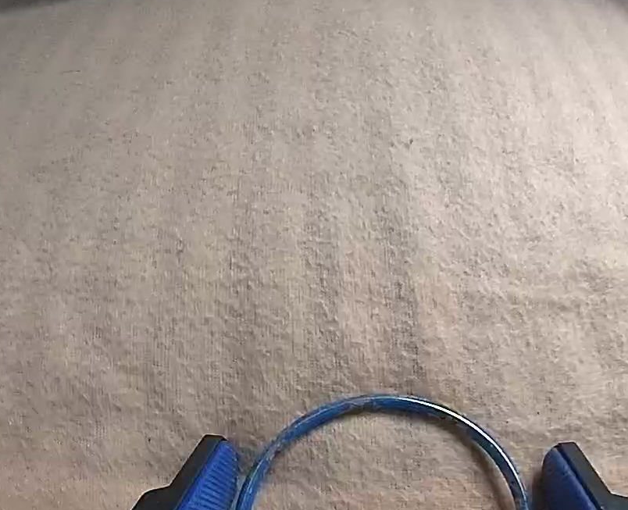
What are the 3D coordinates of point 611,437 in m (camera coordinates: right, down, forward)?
(0.080, 0.048, 0.105)

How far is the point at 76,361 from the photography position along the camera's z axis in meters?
0.119

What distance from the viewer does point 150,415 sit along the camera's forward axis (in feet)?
0.369

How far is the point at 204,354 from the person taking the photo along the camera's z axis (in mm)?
120

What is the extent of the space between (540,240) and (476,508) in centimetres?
8.1

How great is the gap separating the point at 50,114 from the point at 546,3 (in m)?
0.235

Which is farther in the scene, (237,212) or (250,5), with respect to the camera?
(250,5)

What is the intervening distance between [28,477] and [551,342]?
150 mm

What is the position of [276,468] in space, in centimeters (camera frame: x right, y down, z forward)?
(-1.0, 5.0, 10.6)

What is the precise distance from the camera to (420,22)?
0.612 feet

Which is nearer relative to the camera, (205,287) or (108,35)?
(205,287)

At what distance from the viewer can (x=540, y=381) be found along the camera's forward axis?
0.374 ft

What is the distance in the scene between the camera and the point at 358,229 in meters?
0.137

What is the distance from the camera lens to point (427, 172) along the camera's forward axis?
0.146m

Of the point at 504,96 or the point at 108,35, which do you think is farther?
the point at 108,35

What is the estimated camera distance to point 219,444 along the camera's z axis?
0.334 ft

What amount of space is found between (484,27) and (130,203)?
161 mm

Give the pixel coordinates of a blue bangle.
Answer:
(257,490)
